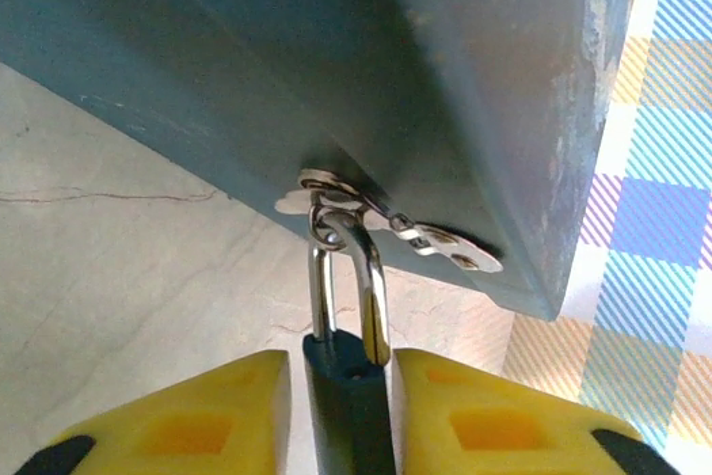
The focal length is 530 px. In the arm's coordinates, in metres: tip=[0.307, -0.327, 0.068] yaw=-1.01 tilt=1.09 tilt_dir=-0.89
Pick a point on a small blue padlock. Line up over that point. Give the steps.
Small blue padlock: pixel (350, 425)
Where the gripper would land: (142, 306)
Error right in the picture ≈ -0.010 m, after correcting for the viewing angle (in raw pixels, the point is right of the landing spot)
Error up in the picture ≈ 0.001 m
Picture right, in the arm's axes = (cos(yaw), sin(yaw)) = (cos(-1.01), sin(-1.01)) = (0.532, -0.847)
Picture up, in the arm's axes = (-sin(yaw), cos(yaw)) = (0.847, 0.532)
Move = error right × picture right + error up × picture up = -0.010 × (0.532, -0.847) + 0.001 × (0.847, 0.532) = (-0.004, 0.009) m
New position = tip + move = (0.307, -0.327) + (-0.004, 0.009) = (0.303, -0.318) m
Length of the move = √((-0.004)² + 0.009²) = 0.010 m
Already lined up (within 0.02 m)? 0.010 < 0.02, so yes
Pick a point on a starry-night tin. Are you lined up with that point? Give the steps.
Starry-night tin: pixel (316, 11)
Where the gripper would land: (142, 306)
Error right in the picture ≈ -0.029 m, after correcting for the viewing angle (in raw pixels, the point is right of the landing spot)
Error up in the picture ≈ 0.062 m
Picture right, in the arm's axes = (cos(yaw), sin(yaw)) = (cos(-1.01), sin(-1.01)) = (0.532, -0.847)
Picture up, in the arm's axes = (-sin(yaw), cos(yaw)) = (0.847, 0.532)
Move = error right × picture right + error up × picture up = -0.029 × (0.532, -0.847) + 0.062 × (0.847, 0.532) = (0.037, 0.058) m
New position = tip + move = (0.307, -0.327) + (0.037, 0.058) = (0.344, -0.269) m
Length of the move = √(0.037² + 0.058²) = 0.069 m
Lined up (within 0.02 m)? 0.069 ≥ 0.02, so no
